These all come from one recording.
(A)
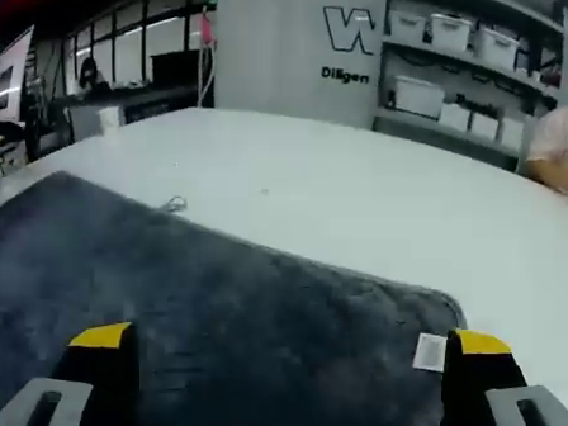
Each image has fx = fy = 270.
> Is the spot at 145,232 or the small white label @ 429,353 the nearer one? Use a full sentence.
The nearer to the camera, of the spot at 145,232 and the small white label @ 429,353, is the small white label @ 429,353.
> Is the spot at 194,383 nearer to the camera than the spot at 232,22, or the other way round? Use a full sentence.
Of the spot at 232,22 and the spot at 194,383, the lower depth value goes to the spot at 194,383.
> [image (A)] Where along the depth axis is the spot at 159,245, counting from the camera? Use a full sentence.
The distance between the camera and the spot at 159,245 comes out to 10.6 inches.
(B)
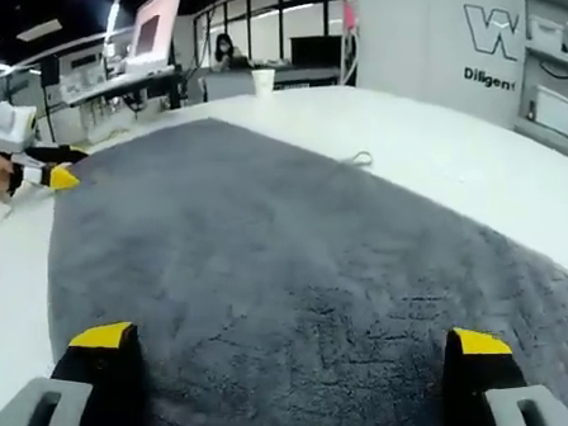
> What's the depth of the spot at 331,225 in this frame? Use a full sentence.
The estimated depth of the spot at 331,225 from the camera is 8.5 inches.
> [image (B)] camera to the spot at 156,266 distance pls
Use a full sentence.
The camera is separated from the spot at 156,266 by 6.9 inches.
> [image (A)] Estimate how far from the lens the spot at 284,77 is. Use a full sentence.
From where the picture was taken, the spot at 284,77 is about 95.9 inches away.
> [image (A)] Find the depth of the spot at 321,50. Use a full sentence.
The spot at 321,50 sits 86.6 inches from the camera.
